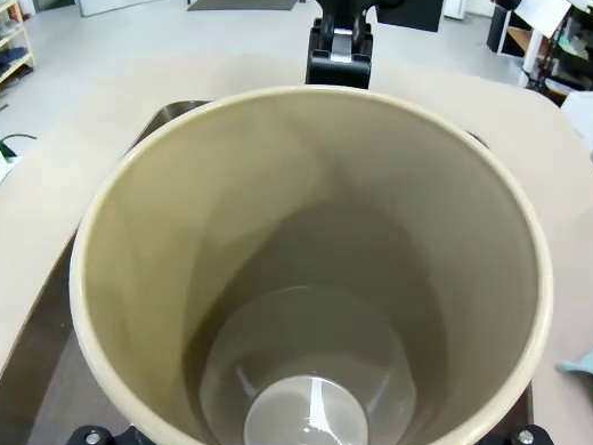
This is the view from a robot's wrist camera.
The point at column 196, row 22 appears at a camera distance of 113.1in.
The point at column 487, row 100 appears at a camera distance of 16.4in.
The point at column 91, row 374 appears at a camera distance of 8.2in.
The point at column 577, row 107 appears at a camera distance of 65.5in.
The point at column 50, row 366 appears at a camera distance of 8.1in.
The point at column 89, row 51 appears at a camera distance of 104.5in.
